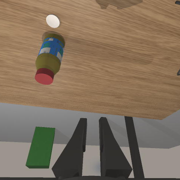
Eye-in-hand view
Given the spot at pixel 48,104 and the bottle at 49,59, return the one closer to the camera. bottle at 49,59
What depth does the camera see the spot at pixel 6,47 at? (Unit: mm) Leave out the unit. 308
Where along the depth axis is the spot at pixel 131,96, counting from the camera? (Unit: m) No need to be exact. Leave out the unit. 0.47
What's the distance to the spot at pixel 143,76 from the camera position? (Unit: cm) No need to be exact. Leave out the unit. 38
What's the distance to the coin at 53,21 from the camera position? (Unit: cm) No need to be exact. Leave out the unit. 25
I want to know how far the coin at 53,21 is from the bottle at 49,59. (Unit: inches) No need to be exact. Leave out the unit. 3
